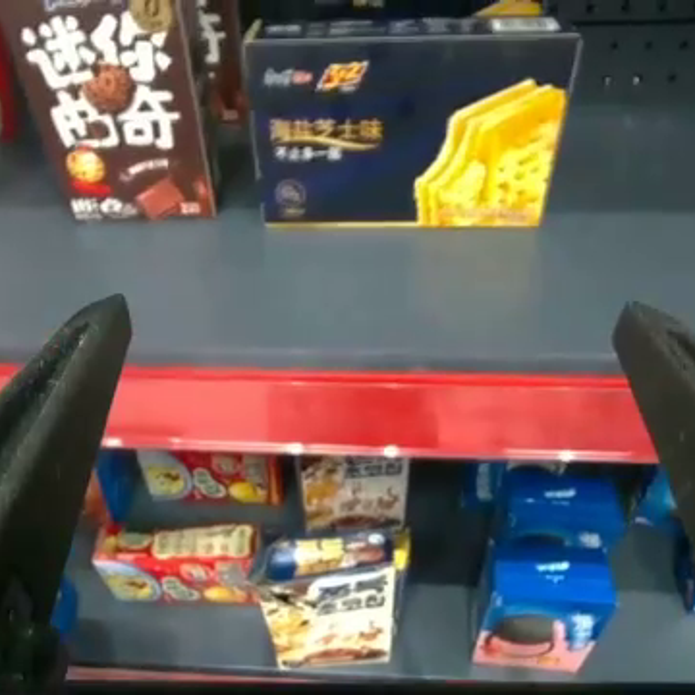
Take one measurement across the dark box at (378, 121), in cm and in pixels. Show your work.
Actual size ≈ 15.0 cm
Edge pixels: (251, 121), (562, 121)
Size in the image = 562 - 251 = 311 px
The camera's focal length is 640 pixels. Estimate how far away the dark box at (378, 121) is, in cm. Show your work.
Depth = focal length × actual size / size in the image = 640 × 15.0 / 311 = 30.9 cm
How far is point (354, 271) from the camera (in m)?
0.32
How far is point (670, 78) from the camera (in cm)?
45.8
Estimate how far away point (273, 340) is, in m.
0.29
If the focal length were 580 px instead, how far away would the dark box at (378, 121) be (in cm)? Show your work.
Depth = focal length × actual size / size in the image = 580 × 15.0 / 311 = 28.0 cm
